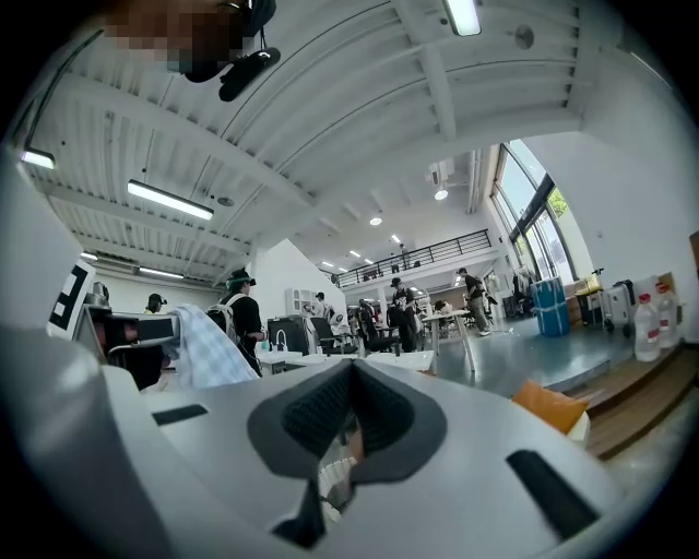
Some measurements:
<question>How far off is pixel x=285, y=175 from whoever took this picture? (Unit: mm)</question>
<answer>1813 mm</answer>
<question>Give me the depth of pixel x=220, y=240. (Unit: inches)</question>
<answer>107.0 in</answer>
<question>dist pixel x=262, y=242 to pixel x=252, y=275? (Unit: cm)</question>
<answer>67.2 cm</answer>
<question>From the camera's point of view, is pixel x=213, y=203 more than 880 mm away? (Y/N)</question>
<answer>Y</answer>
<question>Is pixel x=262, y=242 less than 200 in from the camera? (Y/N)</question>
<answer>Y</answer>
